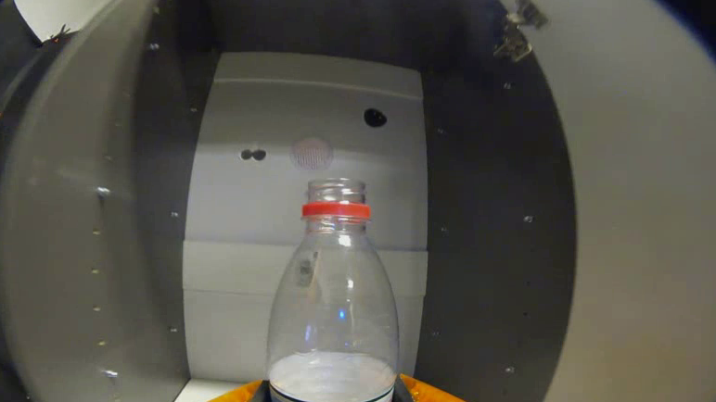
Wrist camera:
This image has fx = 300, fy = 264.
From the camera's viewpoint, the closer of the surface at <247, 156> and the bottle at <334, 349> is the bottle at <334, 349>.
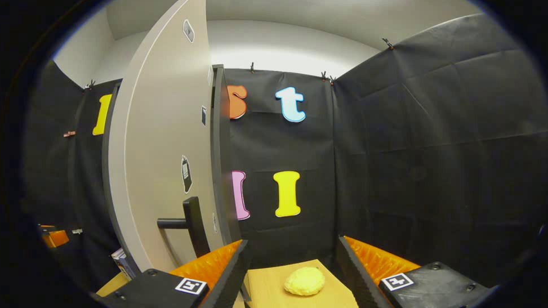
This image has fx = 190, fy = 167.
From the camera's viewpoint, the closer of the surface at <356, 33> and the surface at <406, 62> is the surface at <406, 62>.
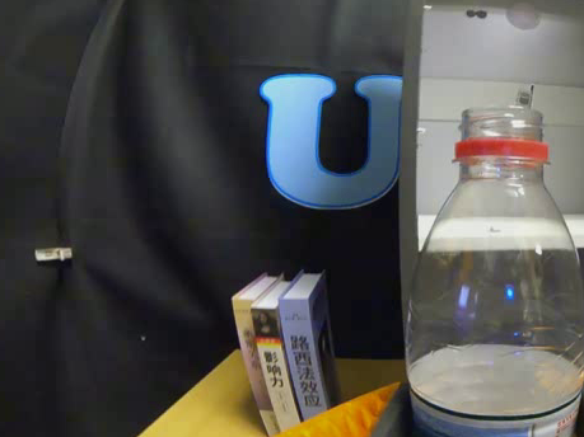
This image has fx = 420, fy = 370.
From the camera's viewpoint, the closer of the surface at <227, 17> and the surface at <365, 379> is the surface at <365, 379>.
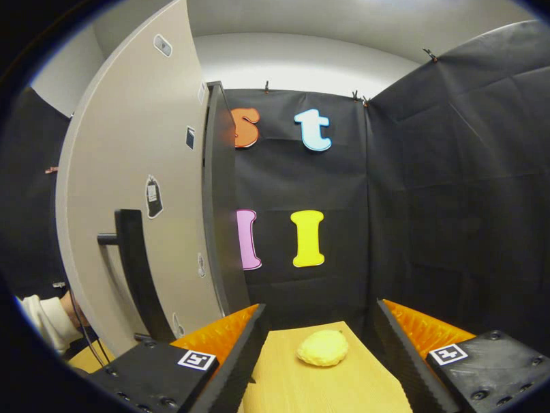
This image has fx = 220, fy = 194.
From the camera's viewpoint, the closer of the surface at <195, 164> and the open door at <138, 181> is the open door at <138, 181>.
